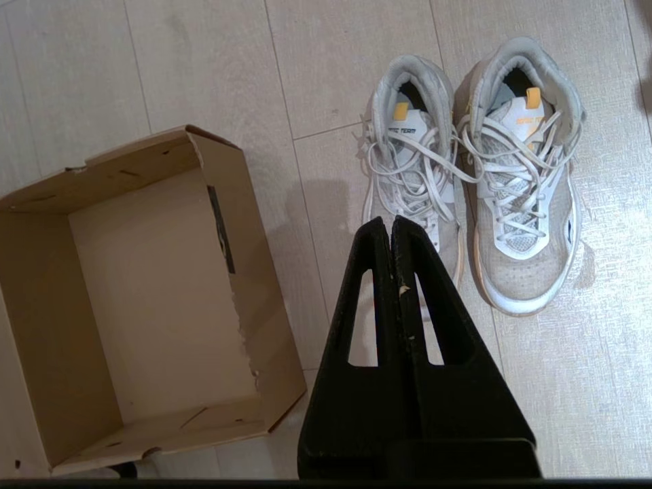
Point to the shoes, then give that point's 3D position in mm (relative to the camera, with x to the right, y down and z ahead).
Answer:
(513, 190), at (193, -55, 438)

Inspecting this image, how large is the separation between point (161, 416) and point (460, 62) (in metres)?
0.622

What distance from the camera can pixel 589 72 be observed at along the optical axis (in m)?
0.458

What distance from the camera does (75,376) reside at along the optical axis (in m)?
0.622

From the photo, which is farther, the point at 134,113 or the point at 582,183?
the point at 134,113

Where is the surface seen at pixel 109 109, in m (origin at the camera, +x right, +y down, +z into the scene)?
(-0.317, -0.197, 0.656)

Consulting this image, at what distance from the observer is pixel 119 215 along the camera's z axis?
65.7 centimetres

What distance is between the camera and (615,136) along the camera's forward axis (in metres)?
0.453

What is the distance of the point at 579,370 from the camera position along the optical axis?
47.4 cm

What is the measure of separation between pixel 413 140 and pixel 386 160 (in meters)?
0.039

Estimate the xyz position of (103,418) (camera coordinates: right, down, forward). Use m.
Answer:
(-0.319, 0.251, 0.641)

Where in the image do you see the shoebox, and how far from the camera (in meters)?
(256,272), 0.524 meters

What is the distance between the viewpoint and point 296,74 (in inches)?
22.54

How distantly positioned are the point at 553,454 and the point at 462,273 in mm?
238

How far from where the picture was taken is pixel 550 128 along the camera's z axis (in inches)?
16.64

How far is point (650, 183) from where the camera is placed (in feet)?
1.460

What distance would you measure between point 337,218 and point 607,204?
12.20 inches
